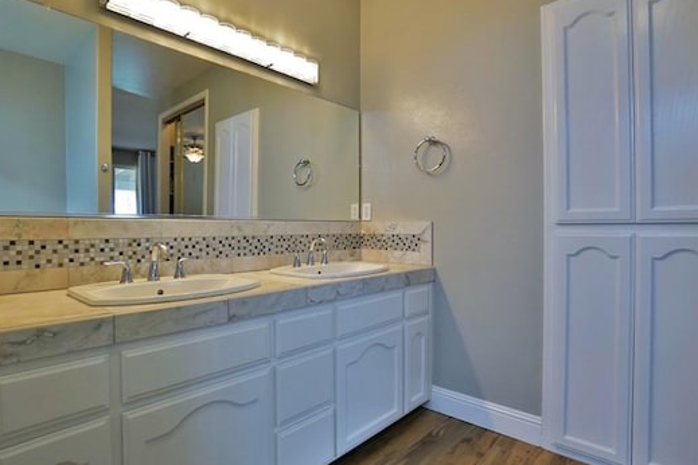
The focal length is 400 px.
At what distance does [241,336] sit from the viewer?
1.28 meters

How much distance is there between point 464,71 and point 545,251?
100 cm

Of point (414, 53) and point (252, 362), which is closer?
point (252, 362)

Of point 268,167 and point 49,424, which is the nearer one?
point 49,424

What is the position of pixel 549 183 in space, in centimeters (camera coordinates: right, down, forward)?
(89, -22, 177)

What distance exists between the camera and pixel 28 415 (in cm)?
90

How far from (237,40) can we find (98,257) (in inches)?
45.0

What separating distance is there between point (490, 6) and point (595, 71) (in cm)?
65

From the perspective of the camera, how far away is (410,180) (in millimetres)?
2287

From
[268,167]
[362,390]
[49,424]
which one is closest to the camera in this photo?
[49,424]

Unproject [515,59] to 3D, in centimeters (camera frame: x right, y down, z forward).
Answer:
(79, -82, 190)

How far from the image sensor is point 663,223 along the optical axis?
151cm

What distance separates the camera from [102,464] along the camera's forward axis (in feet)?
3.30

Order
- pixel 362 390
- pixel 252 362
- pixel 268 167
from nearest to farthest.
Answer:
pixel 252 362 < pixel 362 390 < pixel 268 167

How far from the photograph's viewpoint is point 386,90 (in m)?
2.40

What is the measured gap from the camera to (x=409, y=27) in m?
2.30

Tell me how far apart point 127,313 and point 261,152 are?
1.21 m

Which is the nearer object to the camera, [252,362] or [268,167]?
[252,362]

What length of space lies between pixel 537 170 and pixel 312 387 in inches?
53.5

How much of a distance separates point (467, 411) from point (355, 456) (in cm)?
66

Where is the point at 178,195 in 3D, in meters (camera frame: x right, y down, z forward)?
(-0.73, -0.16, 1.74)

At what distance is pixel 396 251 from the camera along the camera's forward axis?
237 cm

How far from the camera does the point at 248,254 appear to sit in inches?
77.0
